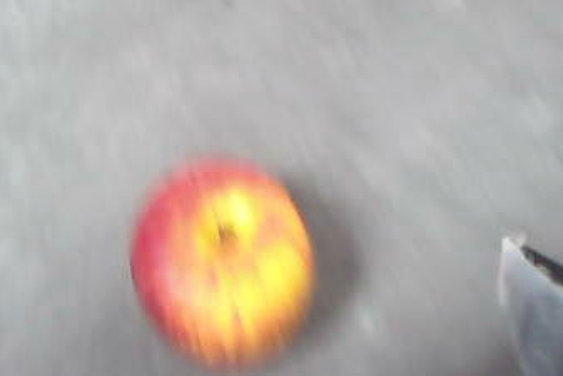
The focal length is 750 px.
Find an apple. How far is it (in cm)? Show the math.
Pixel: (223, 251)
Edge pixels: (142, 304), (303, 223)
Apparent size = √((303 − 142)² + (304 − 223)²) = 180 px
Physical size ≈ 6.7 cm
Depth = focal length × physical size / apparent size = 750 × 6.7 / 180 = 27.9 cm
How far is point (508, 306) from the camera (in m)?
0.13
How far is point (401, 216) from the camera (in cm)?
34.5
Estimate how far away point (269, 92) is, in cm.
38.9
